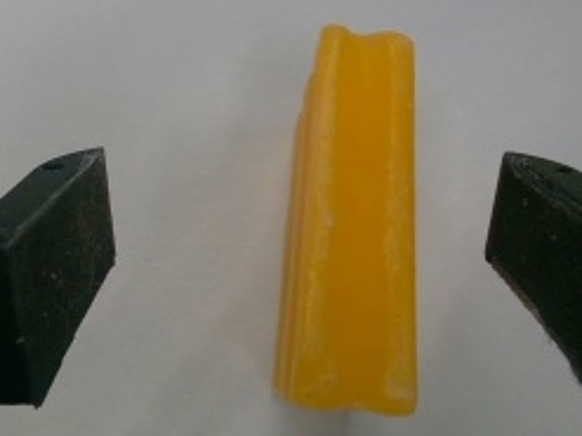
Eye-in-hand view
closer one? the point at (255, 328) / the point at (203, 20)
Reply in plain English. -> the point at (255, 328)
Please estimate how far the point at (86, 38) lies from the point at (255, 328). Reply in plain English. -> Close to 146 millimetres.
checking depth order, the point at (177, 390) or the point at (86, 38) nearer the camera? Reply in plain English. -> It looks like the point at (177, 390) is nearer.
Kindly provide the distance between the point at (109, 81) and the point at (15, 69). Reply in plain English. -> Best guess: 41 millimetres.
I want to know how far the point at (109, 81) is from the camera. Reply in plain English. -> Approximately 214 millimetres.
